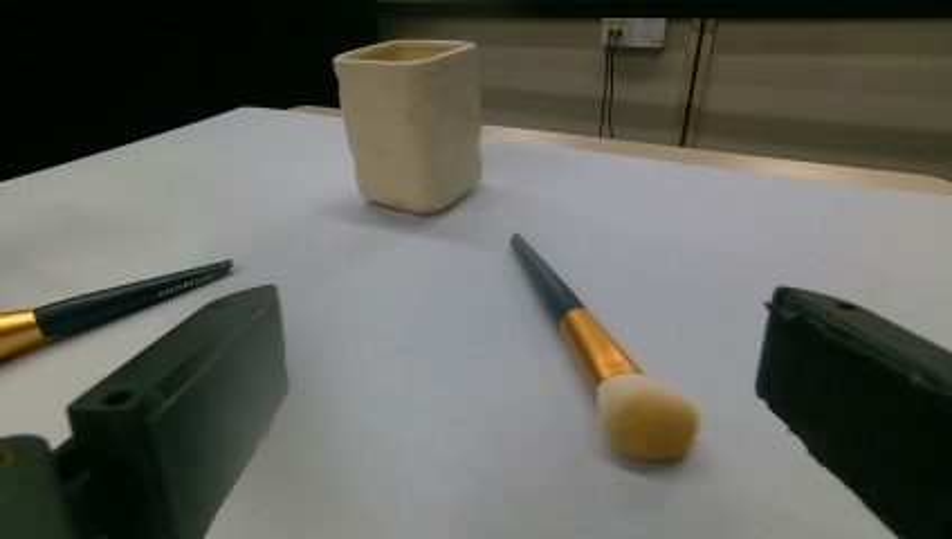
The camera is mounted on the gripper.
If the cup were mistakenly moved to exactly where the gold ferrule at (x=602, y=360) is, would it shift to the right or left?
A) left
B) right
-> B
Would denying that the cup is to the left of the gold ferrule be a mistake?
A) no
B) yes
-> B
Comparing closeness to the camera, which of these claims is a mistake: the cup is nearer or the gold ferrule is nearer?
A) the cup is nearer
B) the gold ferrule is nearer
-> A
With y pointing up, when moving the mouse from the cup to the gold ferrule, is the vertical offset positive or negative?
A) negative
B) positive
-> A
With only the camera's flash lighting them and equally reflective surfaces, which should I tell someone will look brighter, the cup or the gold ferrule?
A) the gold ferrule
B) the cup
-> A
